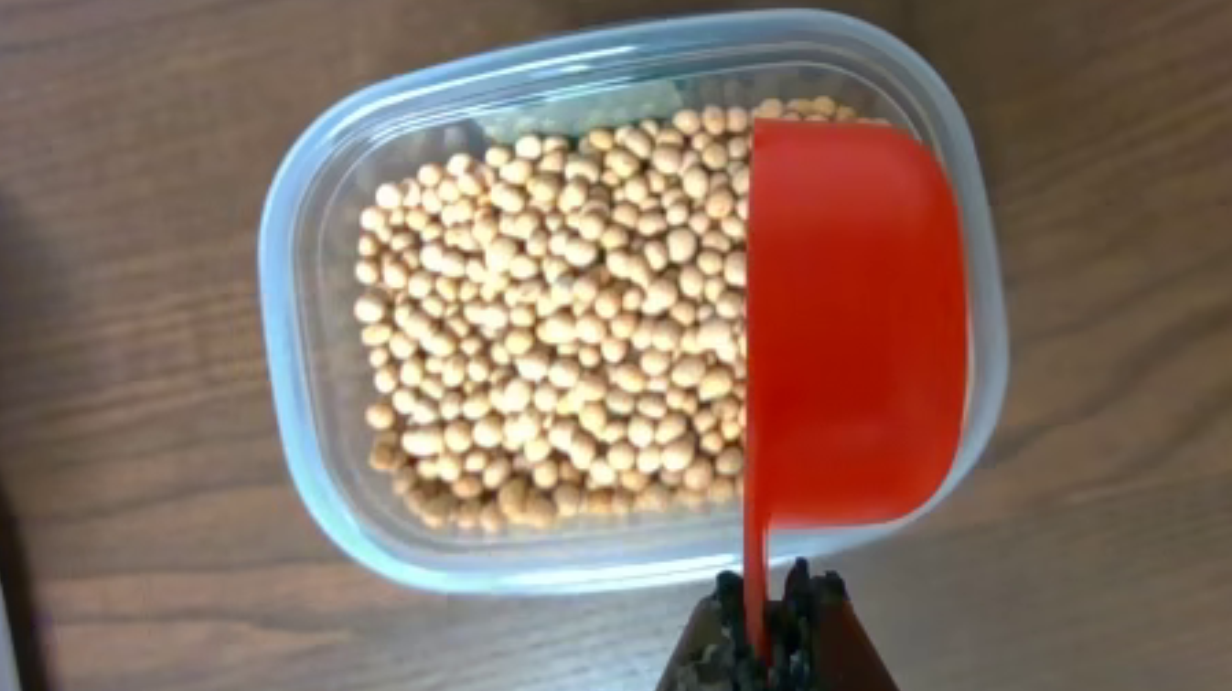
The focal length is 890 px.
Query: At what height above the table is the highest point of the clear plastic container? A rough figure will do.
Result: It reaches 7 cm.
